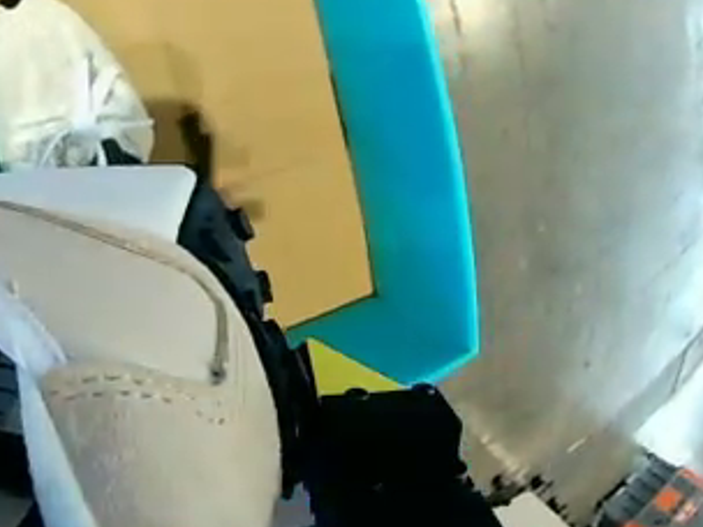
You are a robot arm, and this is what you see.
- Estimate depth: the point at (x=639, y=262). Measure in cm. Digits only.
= 215.3
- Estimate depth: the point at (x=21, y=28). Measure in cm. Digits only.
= 22.2
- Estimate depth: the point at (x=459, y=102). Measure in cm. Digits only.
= 137.3
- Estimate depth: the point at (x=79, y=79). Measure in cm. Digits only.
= 24.4
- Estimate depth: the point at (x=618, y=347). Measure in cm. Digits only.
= 233.6
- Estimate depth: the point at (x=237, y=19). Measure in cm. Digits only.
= 33.2
